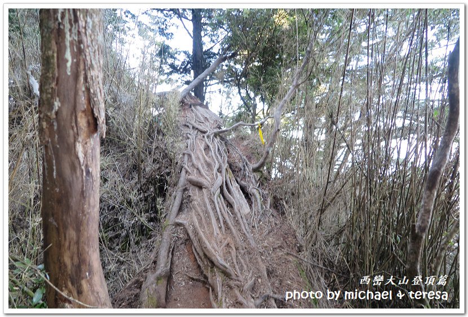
Input: How far away does the tree trunk at (x=73, y=155) sit from the point where this was shot?
A: 1.7 m
B: 3.4 m
Output: A
Input: Could you tell me how far apart the tree trunk at (x=73, y=155) and the bare branch at (x=435, y=167) really are?
A: 0.6 m
B: 0.3 m
C: 2.0 m
D: 1.1 m
Output: C
Input: Find the distance between the spot at (x=335, y=212) and the camera.
A: 1.5 m
B: 2.6 m
Output: B
Input: Can you estimate how far the spot at (x=335, y=212) is from the spot at (x=52, y=232)?
A: 1.0 m
B: 2.0 m
C: 4.0 m
Output: B
Input: What is the direct line distance between the spot at (x=357, y=205) and the spot at (x=358, y=152)?
A: 0.6 m
B: 0.4 m
Output: B
Input: What distance is the bare branch at (x=435, y=167) from the camera at?
A: 1.0 m
B: 0.6 m
C: 0.3 m
D: 1.9 m
Output: D
